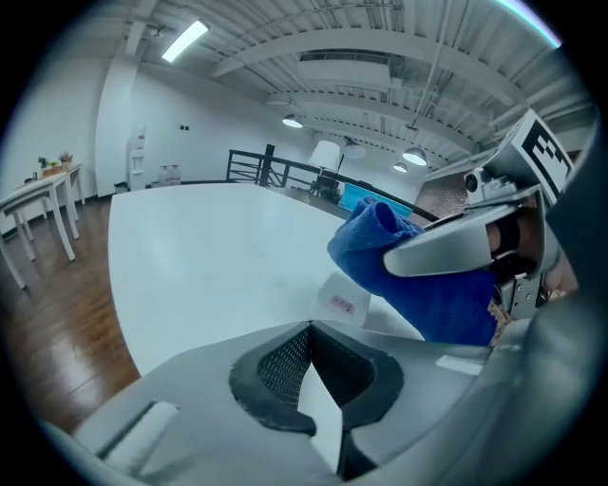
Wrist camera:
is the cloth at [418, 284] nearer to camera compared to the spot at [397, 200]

Yes.

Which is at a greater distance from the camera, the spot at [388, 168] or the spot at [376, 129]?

The spot at [388, 168].

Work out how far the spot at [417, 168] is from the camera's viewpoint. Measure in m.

3.57 meters.

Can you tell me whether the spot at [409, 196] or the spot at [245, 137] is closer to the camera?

The spot at [245, 137].

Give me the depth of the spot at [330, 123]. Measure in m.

3.59 meters.

